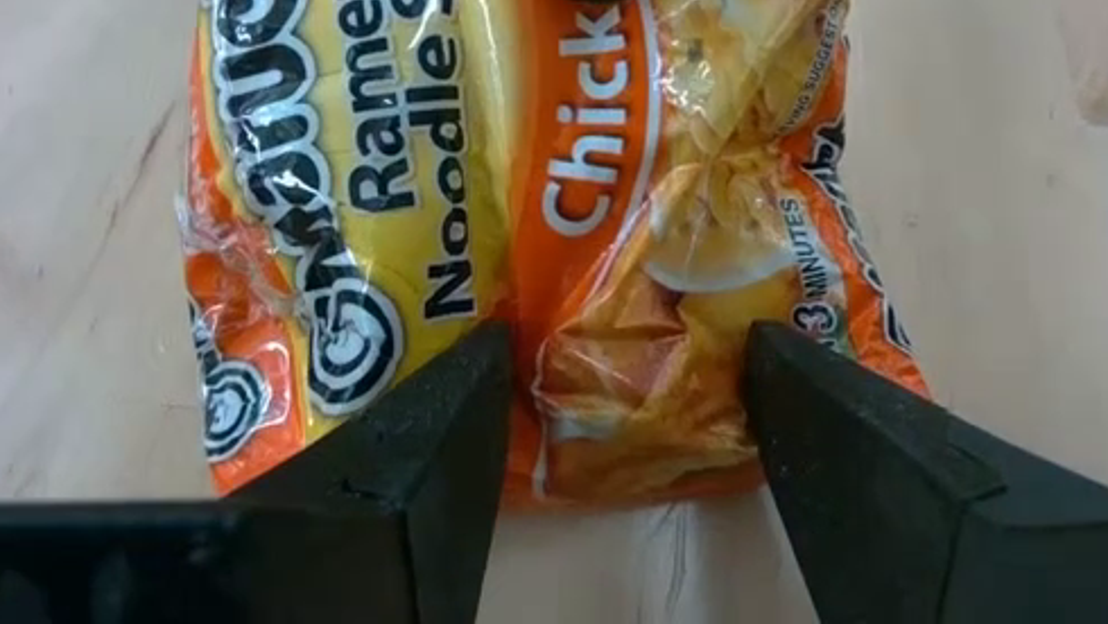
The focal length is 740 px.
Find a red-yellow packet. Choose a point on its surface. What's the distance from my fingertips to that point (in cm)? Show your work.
Where the fingertips would meet: pixel (632, 351), depth ≈ 11.0 cm
Red-yellow packet: pixel (500, 150), depth ≈ 9.7 cm
Ahead = object depth - fingertip depth = 9.7 - 11.0 = -1.3 cm
Right of the fingertips ≈ -1.9 cm
Down from the fingertips ≈ -2.9 cm
Total distance = sqrt(ahead^2 + right^2 + down^2) = sqrt((-1.3)^2 + (-1.9)^2 + (-2.9)^2) = 3.7 cm
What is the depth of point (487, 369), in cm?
8.8
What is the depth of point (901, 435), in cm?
7.0
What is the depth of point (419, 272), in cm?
9.8
